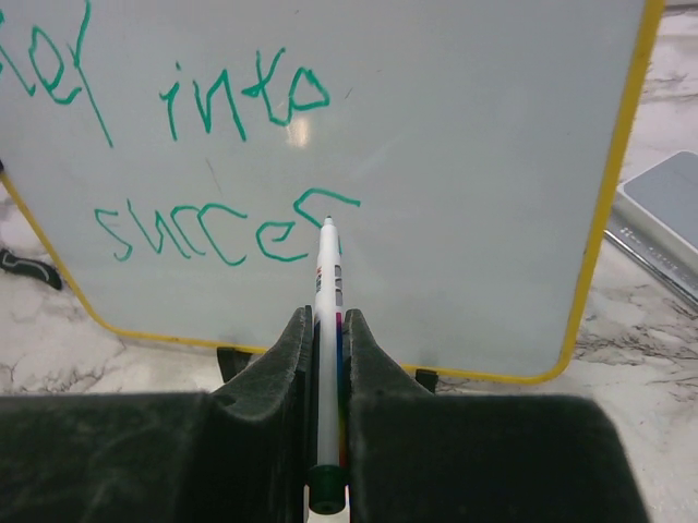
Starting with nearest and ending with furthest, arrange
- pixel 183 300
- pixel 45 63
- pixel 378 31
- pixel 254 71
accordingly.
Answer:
1. pixel 378 31
2. pixel 254 71
3. pixel 45 63
4. pixel 183 300

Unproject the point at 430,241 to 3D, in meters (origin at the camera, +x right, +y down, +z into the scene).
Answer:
(0.042, -0.012, 0.229)

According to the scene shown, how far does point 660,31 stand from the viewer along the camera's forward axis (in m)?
0.428

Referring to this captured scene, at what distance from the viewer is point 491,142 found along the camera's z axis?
190 mm

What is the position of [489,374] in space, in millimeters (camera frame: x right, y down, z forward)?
(88, 70, 274)

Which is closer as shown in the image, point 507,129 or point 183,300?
point 507,129

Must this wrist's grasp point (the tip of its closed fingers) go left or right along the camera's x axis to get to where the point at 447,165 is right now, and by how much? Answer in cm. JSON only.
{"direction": "right", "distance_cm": 5.1}

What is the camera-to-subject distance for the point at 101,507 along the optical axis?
0.030 meters

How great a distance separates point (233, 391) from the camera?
82 mm

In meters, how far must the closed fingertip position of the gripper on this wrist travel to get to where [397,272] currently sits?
0.104

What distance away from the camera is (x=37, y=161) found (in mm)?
259

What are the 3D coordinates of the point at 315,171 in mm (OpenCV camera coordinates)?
(-19, -48, 219)

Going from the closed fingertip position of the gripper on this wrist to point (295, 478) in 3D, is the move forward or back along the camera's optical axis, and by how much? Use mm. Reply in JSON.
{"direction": "back", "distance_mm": 67}

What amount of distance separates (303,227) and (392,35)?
10.9 centimetres

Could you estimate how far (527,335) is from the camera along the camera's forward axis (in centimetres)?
25.2

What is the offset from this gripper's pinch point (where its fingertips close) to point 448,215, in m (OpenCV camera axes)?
(0.055, -0.045, 0.068)

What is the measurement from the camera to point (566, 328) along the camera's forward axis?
23.3cm

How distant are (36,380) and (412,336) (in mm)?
326

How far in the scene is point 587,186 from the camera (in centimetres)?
19.0

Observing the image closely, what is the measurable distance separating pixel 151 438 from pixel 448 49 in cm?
17.9

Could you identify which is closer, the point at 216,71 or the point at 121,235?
the point at 216,71

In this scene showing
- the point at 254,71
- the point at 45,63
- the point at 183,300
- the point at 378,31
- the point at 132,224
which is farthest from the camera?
the point at 183,300

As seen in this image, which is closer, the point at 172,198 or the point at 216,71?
the point at 216,71

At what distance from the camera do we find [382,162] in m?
0.208

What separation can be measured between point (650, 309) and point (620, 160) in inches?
6.37

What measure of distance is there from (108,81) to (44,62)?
0.036m

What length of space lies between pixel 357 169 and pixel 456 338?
0.124m
